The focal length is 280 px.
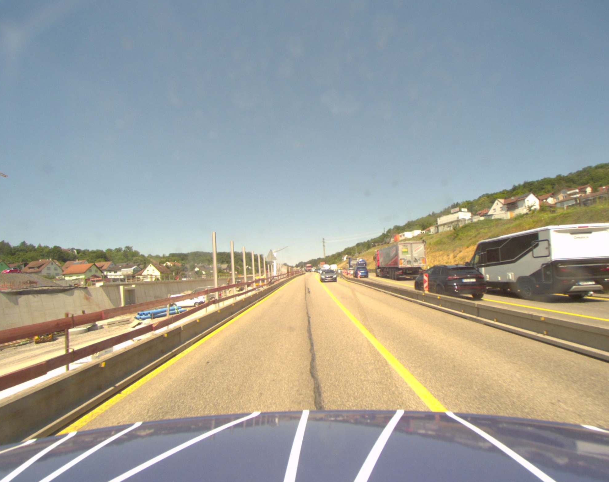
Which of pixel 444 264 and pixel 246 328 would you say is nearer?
pixel 246 328

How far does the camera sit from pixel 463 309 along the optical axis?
7570mm

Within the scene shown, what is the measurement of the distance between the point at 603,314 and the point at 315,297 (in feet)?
37.9

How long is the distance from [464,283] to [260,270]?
32.1 metres

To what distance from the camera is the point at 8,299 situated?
25650 millimetres

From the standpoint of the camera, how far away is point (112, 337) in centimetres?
1833

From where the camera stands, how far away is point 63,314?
100ft

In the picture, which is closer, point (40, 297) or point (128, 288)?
point (40, 297)

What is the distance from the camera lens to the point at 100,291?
1463 inches

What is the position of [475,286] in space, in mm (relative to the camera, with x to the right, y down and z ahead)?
(6195, 1656, 9888)

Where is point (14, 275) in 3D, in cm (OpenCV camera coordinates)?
(-5871, 707, 5659)

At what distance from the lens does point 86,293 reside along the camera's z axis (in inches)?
1368

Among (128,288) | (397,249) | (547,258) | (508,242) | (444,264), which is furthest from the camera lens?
(128,288)

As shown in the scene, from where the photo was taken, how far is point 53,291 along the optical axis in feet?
99.7

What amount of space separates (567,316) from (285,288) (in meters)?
18.7

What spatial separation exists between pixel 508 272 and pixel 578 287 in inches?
112

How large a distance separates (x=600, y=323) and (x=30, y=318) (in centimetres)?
4022

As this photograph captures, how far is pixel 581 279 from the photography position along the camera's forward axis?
876 cm

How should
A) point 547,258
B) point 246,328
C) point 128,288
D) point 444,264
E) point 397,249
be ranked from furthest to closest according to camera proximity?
point 128,288 > point 444,264 > point 397,249 > point 547,258 > point 246,328

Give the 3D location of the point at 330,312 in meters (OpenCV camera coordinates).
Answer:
(0.98, 2.67, 10.12)

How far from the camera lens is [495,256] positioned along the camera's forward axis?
1248cm

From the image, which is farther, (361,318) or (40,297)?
(40,297)

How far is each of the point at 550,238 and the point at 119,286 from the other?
47977mm
